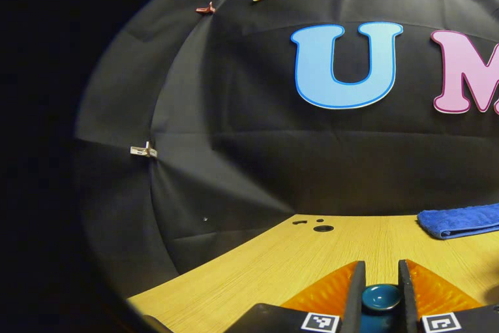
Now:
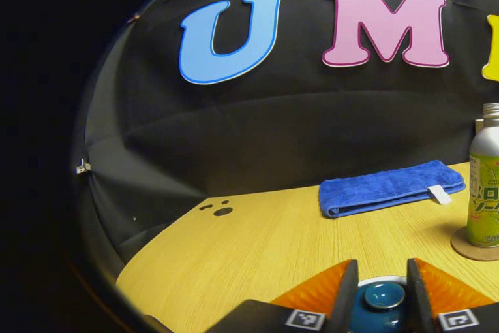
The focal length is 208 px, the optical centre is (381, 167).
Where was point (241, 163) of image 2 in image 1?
[345, 186]
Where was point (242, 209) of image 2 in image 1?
[343, 228]
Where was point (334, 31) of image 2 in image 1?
[443, 79]
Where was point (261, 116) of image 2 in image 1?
[374, 146]
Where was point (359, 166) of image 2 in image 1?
[451, 200]
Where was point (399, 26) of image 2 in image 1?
[491, 79]
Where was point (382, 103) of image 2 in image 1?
[476, 147]
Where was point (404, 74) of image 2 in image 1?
[493, 123]
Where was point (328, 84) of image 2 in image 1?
[435, 127]
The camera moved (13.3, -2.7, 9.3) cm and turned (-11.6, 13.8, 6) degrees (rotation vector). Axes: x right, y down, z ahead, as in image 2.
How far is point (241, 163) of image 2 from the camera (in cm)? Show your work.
Same point in image 1: (345, 186)
Lens distortion: too large to triangulate
Estimated depth: about 48.0 cm
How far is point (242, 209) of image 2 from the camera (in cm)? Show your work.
Same point in image 1: (343, 228)
Lens distortion: too large to triangulate
Estimated depth: about 42.7 cm
